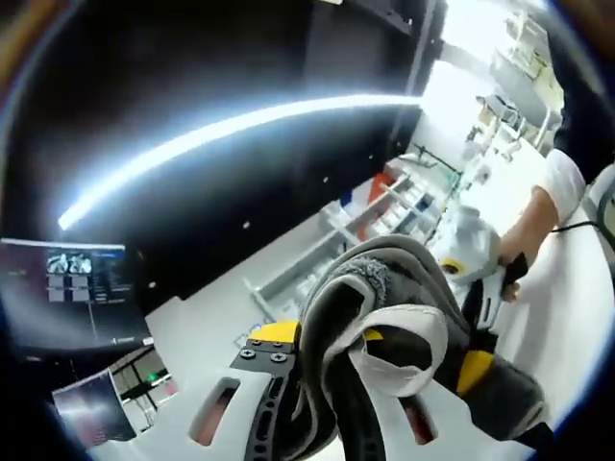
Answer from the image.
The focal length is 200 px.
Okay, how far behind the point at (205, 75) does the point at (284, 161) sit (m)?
1.37 meters.
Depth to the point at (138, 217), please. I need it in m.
1.58 meters.
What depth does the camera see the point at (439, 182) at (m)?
4.64 meters.
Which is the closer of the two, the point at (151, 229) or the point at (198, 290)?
The point at (151, 229).
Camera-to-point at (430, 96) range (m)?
4.15 meters.
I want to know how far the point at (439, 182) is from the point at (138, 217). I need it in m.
6.22 meters.
